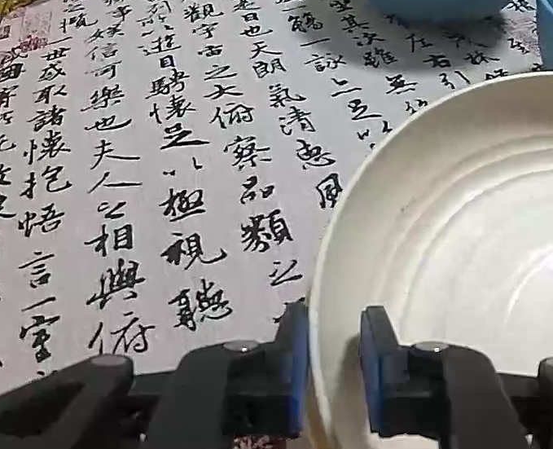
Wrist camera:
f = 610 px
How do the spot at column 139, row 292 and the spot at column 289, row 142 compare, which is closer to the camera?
spot at column 139, row 292
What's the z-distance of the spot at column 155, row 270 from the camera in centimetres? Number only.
27.1
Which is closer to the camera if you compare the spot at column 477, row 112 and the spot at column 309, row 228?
spot at column 477, row 112
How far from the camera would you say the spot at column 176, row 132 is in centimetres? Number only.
34.0
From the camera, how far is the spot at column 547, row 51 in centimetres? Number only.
29.7
